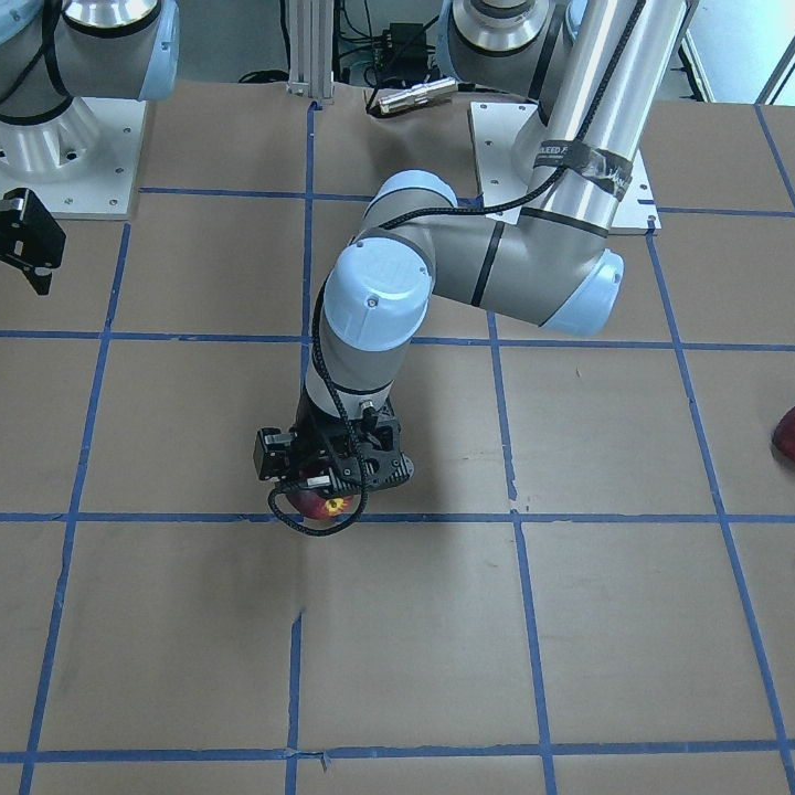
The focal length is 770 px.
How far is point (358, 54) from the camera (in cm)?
228.6
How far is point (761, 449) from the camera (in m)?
0.92
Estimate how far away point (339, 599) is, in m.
0.81
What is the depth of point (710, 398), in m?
0.95
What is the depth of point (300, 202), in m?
1.09
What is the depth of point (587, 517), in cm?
86.8
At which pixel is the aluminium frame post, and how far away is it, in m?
(310, 21), 1.088 m
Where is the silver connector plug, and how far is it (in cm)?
(421, 93), 118.7 cm
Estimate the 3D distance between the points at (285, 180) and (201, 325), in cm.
26.9
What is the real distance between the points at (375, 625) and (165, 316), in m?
0.47
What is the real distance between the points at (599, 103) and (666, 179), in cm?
62.0
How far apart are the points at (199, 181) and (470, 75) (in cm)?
40.1
